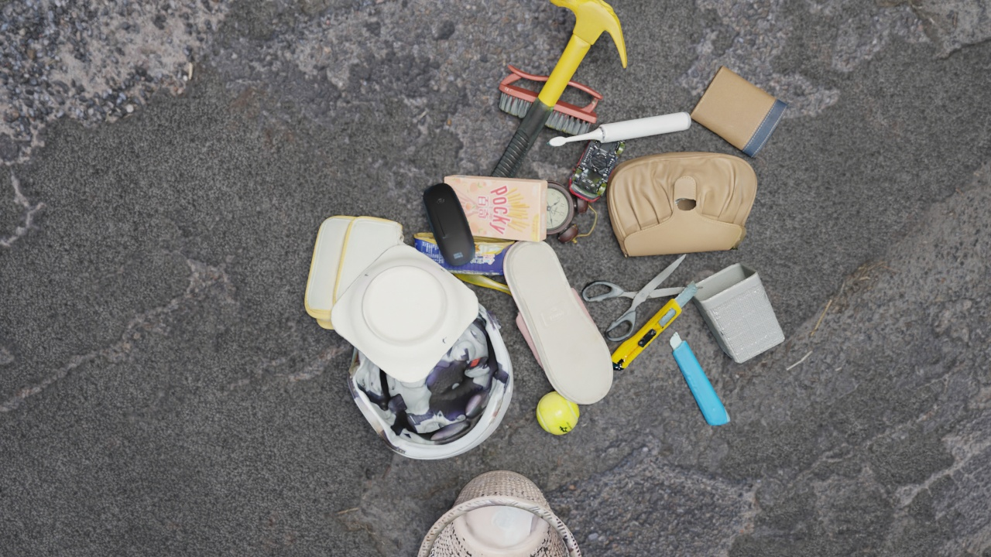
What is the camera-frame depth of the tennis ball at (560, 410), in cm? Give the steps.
Edge pixels: (537, 403), (575, 425)
Physical size parallel to the image plane ~ 6.7 cm
Apparent size = sqrt((575 - 537)**2 + (425 - 403)**2) = 44 px
Focal length ~ 710 px
Distance = focal length * physical size / apparent size = 710 * 6.7 / 44 = 108.1 cm
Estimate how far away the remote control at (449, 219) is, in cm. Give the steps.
Edge pixels: (435, 184), (463, 265)
Physical size parallel to the image plane ~ 12.1 cm
Apparent size = sqrt((463 - 435)**2 + (265 - 184)**2) = 86 px
Distance = focal length * physical size / apparent size = 710 * 12.1 / 86 = 99.9 cm
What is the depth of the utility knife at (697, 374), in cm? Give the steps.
Edge pixels: (675, 332), (722, 425)
Physical size parallel to the image plane ~ 16.0 cm
Apparent size = sqrt((722 - 675)**2 + (425 - 332)**2) = 104 px
Distance = focal length * physical size / apparent size = 710 * 16.0 / 104 = 109.2 cm
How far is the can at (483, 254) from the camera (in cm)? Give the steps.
Edge pixels: (413, 236), (512, 244)
Physical size parallel to the image plane ~ 14.6 cm
Apparent size = sqrt((512 - 413)**2 + (244 - 236)**2) = 99 px
Distance = focal length * physical size / apparent size = 710 * 14.6 / 99 = 104.7 cm
